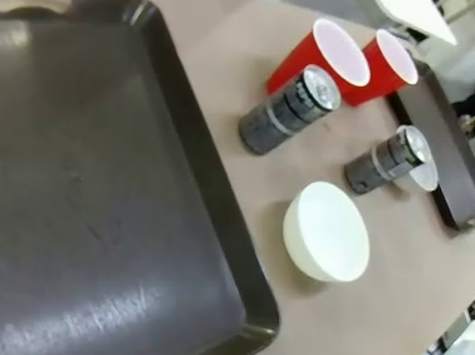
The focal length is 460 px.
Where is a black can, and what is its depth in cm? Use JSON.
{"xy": [308, 98], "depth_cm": 43.8}
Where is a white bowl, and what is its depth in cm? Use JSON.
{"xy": [324, 228], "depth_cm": 47.3}
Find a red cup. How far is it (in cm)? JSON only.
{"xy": [392, 65], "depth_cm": 63.0}
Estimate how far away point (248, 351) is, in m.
0.39
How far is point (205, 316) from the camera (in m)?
0.40
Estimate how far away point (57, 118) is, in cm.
36.5
